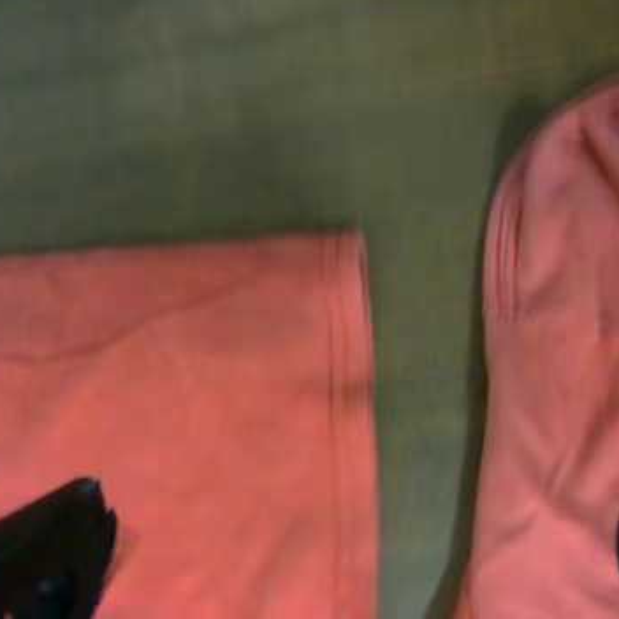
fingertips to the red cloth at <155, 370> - 14.9 cm
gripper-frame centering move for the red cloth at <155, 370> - left: 8.1 cm and down: 4.4 cm
